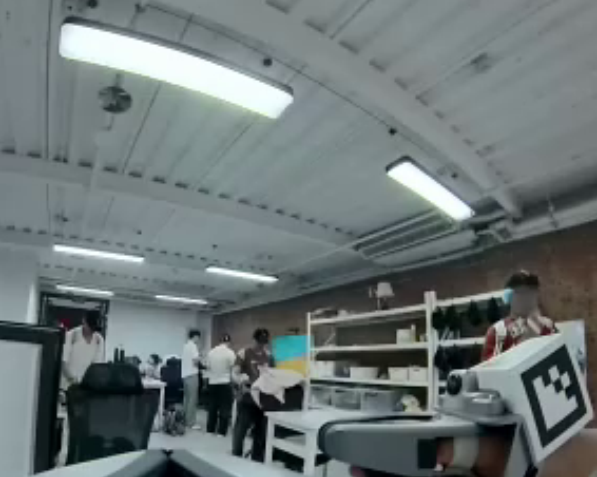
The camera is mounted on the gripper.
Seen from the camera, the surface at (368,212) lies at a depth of 403 cm.
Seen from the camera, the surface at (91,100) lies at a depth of 185 cm.
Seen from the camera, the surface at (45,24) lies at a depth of 126 cm.
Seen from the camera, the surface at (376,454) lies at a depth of 19 cm.
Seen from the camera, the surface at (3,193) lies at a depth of 251 cm.
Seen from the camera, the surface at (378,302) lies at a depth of 458 cm.
